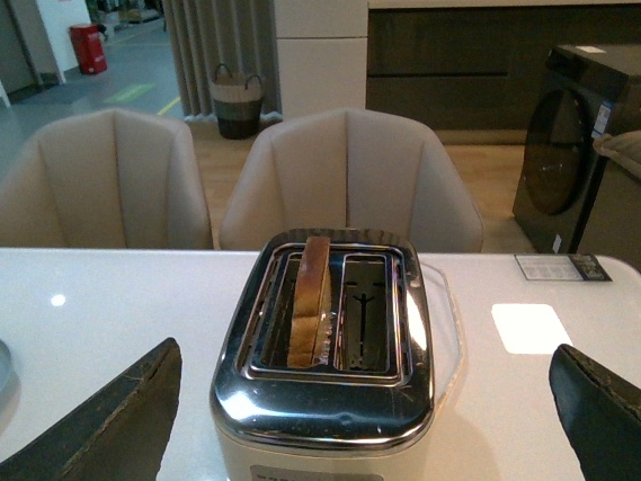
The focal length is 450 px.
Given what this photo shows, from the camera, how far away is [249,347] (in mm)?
330

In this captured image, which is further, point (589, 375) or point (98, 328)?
point (98, 328)

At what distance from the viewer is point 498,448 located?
45.3 cm

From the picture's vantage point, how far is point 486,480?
425mm

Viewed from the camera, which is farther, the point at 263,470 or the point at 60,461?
the point at 263,470

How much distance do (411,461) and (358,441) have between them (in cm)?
4.4

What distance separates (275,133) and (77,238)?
0.512 m

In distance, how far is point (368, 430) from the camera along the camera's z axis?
26.3 cm

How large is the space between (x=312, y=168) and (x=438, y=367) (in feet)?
1.628

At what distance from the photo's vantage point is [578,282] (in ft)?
2.301

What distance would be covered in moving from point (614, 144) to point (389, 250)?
4.801ft

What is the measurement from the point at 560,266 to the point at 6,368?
0.819 metres

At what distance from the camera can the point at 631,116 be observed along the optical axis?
1525 mm

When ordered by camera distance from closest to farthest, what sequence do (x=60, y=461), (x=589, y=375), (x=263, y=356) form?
(x=60, y=461), (x=589, y=375), (x=263, y=356)

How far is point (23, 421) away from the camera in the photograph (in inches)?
19.29

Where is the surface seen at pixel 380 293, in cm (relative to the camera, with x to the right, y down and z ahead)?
(5.9, 5.3, 44.4)

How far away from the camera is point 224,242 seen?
2.766ft

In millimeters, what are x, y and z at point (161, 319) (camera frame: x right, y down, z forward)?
(-229, 114, 646)

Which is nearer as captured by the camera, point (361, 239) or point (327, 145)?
point (361, 239)

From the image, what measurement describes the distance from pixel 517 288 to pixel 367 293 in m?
0.351

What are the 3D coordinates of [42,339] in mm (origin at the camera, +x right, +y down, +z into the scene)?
(-377, 135, 604)

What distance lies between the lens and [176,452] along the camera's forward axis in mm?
458

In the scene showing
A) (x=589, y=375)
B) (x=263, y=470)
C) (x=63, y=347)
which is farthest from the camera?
(x=63, y=347)
